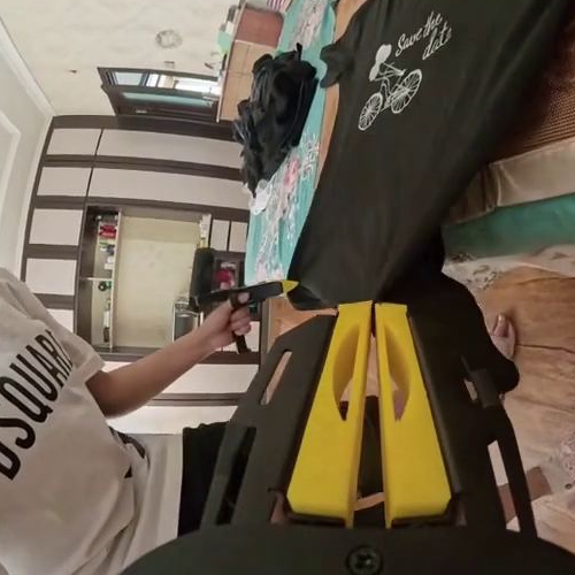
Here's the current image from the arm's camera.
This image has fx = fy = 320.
In this image, the depth of the surface at x=401, y=455 is roughly 6.2 centimetres.
The depth of the surface at x=428, y=550 is 3.9 centimetres.
By my estimate, the surface at x=299, y=451 is 6.8 centimetres from the camera.
